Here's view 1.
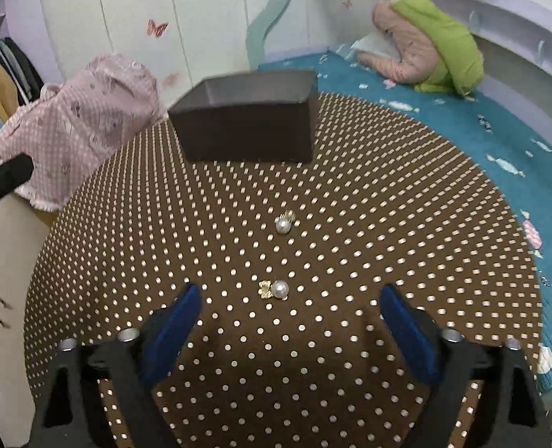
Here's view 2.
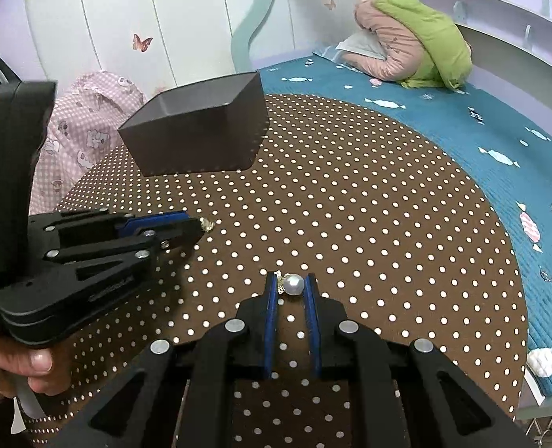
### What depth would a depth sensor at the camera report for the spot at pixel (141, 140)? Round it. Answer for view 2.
0.21 metres

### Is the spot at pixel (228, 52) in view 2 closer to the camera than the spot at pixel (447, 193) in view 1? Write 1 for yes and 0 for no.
0

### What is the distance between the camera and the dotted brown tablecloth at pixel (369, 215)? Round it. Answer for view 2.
0.17 metres

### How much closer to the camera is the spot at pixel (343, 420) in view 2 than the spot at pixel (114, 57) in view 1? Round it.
0.69 metres

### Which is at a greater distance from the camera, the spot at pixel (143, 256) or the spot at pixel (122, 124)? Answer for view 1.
The spot at pixel (122, 124)

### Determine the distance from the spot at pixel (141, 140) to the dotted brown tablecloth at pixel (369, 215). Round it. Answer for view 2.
0.23 metres

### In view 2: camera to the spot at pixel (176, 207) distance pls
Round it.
0.21 metres

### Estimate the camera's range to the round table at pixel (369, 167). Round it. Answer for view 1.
0.22 metres

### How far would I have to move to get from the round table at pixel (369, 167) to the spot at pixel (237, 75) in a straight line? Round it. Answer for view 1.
0.19 metres

